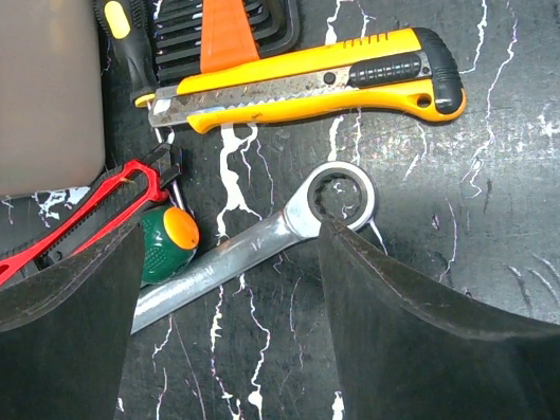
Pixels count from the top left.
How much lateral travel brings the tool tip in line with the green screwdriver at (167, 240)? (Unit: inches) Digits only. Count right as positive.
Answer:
-1
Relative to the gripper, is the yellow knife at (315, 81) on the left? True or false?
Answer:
false
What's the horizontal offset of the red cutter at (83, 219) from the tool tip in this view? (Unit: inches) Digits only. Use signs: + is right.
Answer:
-3
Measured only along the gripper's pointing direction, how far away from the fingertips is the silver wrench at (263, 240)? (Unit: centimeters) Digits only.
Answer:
3
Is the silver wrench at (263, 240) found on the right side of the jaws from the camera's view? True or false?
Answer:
true
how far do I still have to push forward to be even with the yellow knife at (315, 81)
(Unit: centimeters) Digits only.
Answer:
8
